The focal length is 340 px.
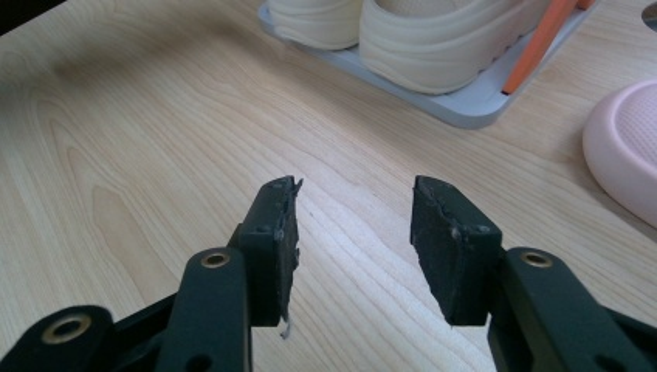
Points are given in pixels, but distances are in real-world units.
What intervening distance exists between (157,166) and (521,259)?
24.9cm

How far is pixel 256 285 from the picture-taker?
0.075 meters

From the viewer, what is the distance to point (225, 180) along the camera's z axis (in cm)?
23.3

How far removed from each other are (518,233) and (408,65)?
4.57 inches

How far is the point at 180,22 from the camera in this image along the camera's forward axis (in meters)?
0.354

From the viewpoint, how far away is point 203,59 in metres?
0.312

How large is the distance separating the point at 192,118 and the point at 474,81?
0.703ft

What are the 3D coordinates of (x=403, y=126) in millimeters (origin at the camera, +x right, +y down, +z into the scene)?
(52, -41, 233)

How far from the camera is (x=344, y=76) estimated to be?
0.883ft

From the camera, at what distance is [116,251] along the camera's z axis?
0.217 metres

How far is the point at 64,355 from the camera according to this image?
49 millimetres

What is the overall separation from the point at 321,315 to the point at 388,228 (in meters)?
0.061

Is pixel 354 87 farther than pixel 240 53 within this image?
No

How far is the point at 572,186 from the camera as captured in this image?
7.52 inches

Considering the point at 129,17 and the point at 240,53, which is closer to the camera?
the point at 240,53

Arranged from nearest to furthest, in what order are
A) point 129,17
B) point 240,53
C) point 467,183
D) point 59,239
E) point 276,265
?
point 276,265, point 467,183, point 59,239, point 240,53, point 129,17

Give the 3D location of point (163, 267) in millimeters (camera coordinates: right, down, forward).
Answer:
(-101, 50, 205)

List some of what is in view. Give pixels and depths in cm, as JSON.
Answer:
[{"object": "shoes", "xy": [433, 30], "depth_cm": 19.0}]
